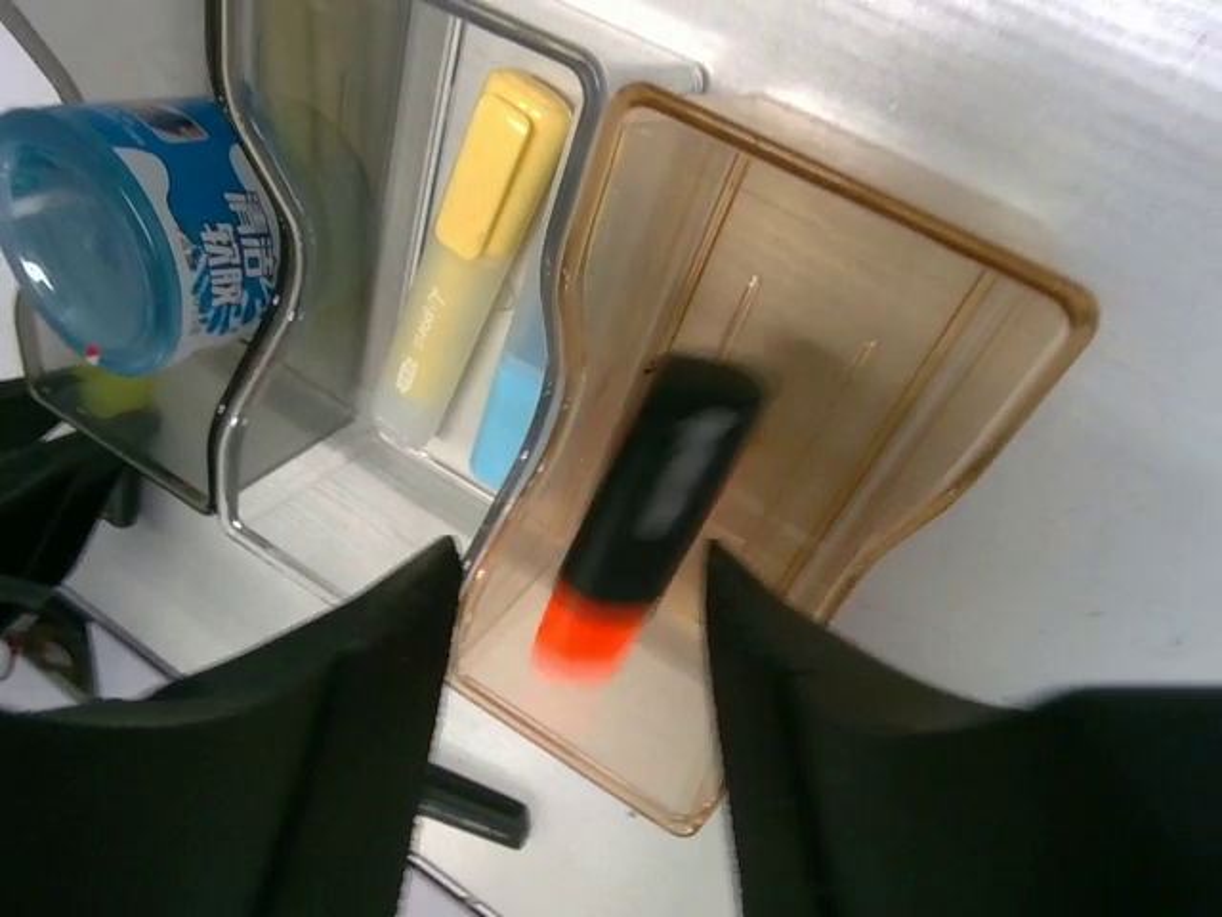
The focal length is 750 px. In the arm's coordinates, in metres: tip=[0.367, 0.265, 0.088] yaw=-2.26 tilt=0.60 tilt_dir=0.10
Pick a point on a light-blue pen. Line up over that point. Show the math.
Light-blue pen: pixel (506, 402)
Spot straight below the gripper: (706, 418)
Offset right in the image ≈ -0.055 m
Offset up in the image ≈ 0.001 m
Image right, in the arm's axes = (cos(yaw), sin(yaw)) = (cos(-2.26), sin(-2.26)) = (-0.636, -0.772)
Image up, in the arm's axes = (-sin(yaw), cos(yaw)) = (0.772, -0.636)
Move = offset right × image right + offset up × image up = -0.055 × (-0.636, -0.772) + 0.001 × (0.772, -0.636) = (0.036, 0.042) m
Target = tip + move = (0.367, 0.265) + (0.036, 0.042) = (0.403, 0.307) m
Length of the move = √(0.036² + 0.042²) = 0.055 m
Lined up to begin with (within 0.02 m)? 0.055 ≥ 0.02, so no
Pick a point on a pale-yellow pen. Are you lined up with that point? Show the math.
Pale-yellow pen: pixel (468, 249)
Spot straight below the gripper: (706, 418)
Offset right in the image ≈ -0.061 m
Offset up in the image ≈ 0.044 m
Image right, in the arm's axes = (cos(yaw), sin(yaw)) = (cos(-2.26), sin(-2.26)) = (-0.636, -0.772)
Image up, in the arm's axes = (-sin(yaw), cos(yaw)) = (0.772, -0.636)
Move = offset right × image right + offset up × image up = -0.061 × (-0.636, -0.772) + 0.044 × (0.772, -0.636) = (0.073, 0.019) m
Target = tip + move = (0.367, 0.265) + (0.073, 0.019) = (0.440, 0.284) m
Length of the move = √(0.073² + 0.019²) = 0.075 m
Lined up (within 0.02 m)? 0.075 ≥ 0.02, so no
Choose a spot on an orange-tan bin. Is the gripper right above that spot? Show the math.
Orange-tan bin: pixel (917, 383)
Spot straight below the gripper: (706, 418)
Offset right in the image ≈ 0.052 m
Offset up in the image ≈ 0.020 m
Image right, in the arm's axes = (cos(yaw), sin(yaw)) = (cos(-2.26), sin(-2.26)) = (-0.636, -0.772)
Image up, in the arm's axes = (-sin(yaw), cos(yaw)) = (0.772, -0.636)
Move = offset right × image right + offset up × image up = 0.052 × (-0.636, -0.772) + 0.020 × (0.772, -0.636) = (-0.018, -0.053) m
Target = tip + move = (0.367, 0.265) + (-0.018, -0.053) = (0.349, 0.212) m
Length of the move = √((-0.018)² + (-0.053)²) = 0.056 m
Lined up (within 0.02 m)? 0.056 ≥ 0.02, so no
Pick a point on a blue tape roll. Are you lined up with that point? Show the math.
Blue tape roll: pixel (144, 230)
Spot straight below the gripper: (706, 418)
Offset right in the image ≈ -0.112 m
Offset up in the image ≈ 0.054 m
Image right, in the arm's axes = (cos(yaw), sin(yaw)) = (cos(-2.26), sin(-2.26)) = (-0.636, -0.772)
Image up, in the arm's axes = (-sin(yaw), cos(yaw)) = (0.772, -0.636)
Move = offset right × image right + offset up × image up = -0.112 × (-0.636, -0.772) + 0.054 × (0.772, -0.636) = (0.113, 0.052) m
Target = tip + move = (0.367, 0.265) + (0.113, 0.052) = (0.480, 0.317) m
Length of the move = √(0.113² + 0.052²) = 0.124 m
Lined up (within 0.02 m)? 0.124 ≥ 0.02, so no
